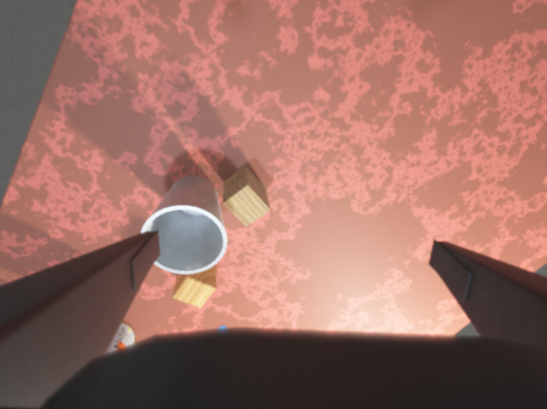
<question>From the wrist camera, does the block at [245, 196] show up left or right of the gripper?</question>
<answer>left</answer>
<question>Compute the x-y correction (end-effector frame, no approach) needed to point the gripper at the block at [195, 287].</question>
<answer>9.5 cm left / 15.4 cm down</answer>
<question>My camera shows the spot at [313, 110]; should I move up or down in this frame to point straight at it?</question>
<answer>up</answer>
